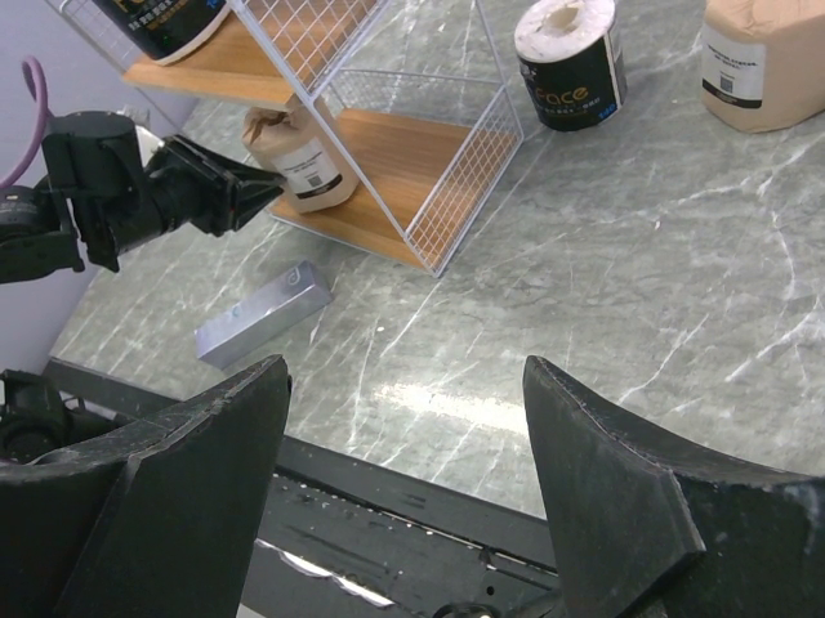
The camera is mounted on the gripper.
remaining stroke from the gripper tips to the black-wrapped roll at pixel x=168, y=28: 38 centimetres.
side shift to align with the black-wrapped roll at pixel x=168, y=28: 22 centimetres to the left.
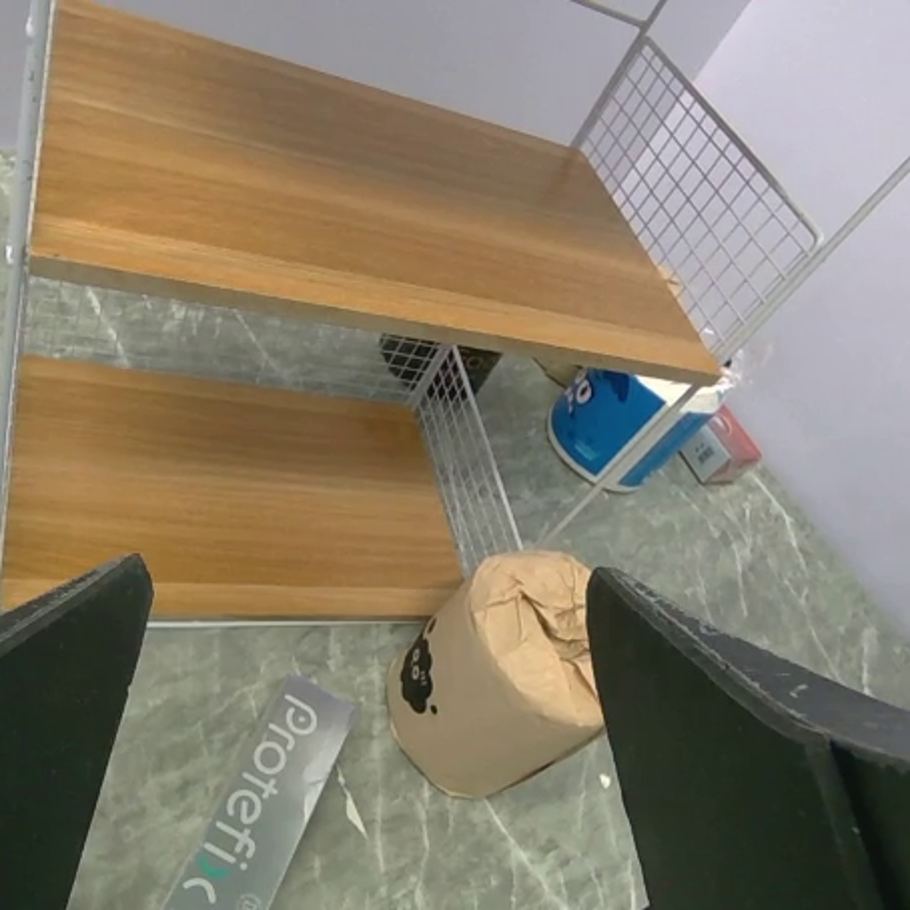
remaining stroke from the gripper tips to the silver bar at pixel x=17, y=229: 13 centimetres.
side shift to align with the silver bar at pixel x=17, y=229: 11 centimetres to the left.
